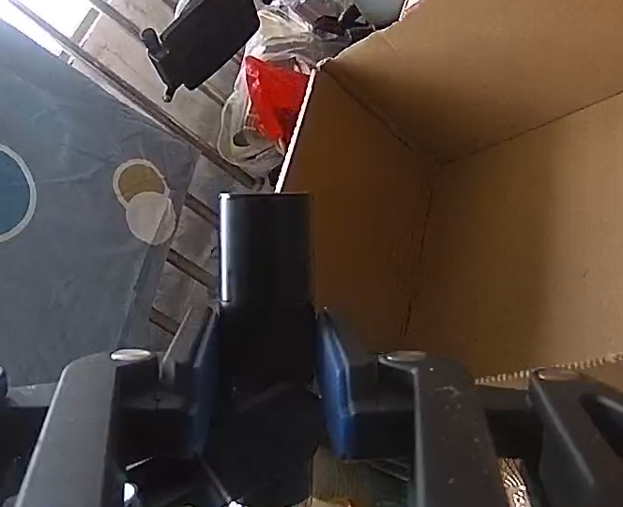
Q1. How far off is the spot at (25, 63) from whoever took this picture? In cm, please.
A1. Close to 140.6 cm.

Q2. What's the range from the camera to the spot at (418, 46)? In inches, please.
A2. Around 14.9 in.

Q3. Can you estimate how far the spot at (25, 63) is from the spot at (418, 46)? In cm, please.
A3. Looks like 126.9 cm.

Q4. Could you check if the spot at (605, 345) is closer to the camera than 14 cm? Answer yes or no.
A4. no

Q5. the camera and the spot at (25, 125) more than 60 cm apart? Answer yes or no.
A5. yes

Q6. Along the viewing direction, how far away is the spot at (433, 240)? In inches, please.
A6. I'd estimate 16.9 in.

